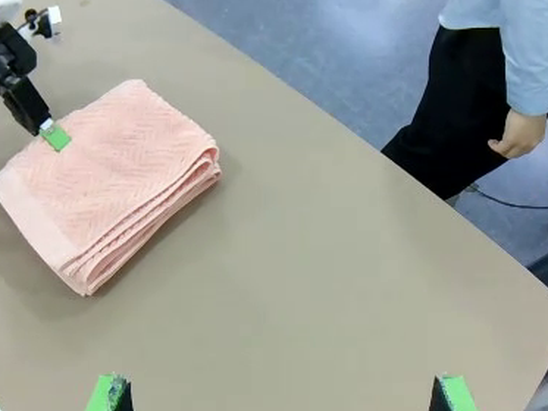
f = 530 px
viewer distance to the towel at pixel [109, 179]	62.0 centimetres.
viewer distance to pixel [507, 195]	181.8 centimetres.
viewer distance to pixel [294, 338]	59.6 centimetres.
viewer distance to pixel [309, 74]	201.5 centimetres.
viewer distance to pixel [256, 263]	64.1 centimetres.
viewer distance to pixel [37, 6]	86.1 centimetres.
